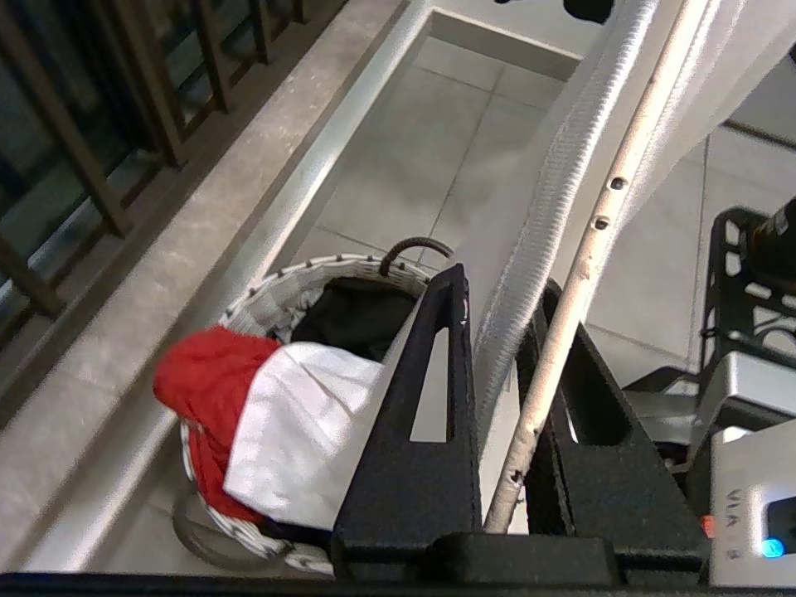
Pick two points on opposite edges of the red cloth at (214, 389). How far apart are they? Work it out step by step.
Real size ≈ 19.1 cm
Endpoints: (204, 499), (220, 327)
Size in the image = √((220 − 204)² + (499 − 327)²) = 173 px
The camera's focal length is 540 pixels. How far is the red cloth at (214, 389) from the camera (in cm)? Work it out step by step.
Depth = focal length × real size ÷ size in the image = 540 × 19.1 ÷ 173 = 59.6 cm
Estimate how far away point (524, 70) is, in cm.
160.0
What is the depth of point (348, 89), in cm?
103.6
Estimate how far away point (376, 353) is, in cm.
68.6
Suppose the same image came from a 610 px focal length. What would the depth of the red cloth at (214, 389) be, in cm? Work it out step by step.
Depth = focal length × real size ÷ size in the image = 610 × 19.1 ÷ 173 = 67.3 cm
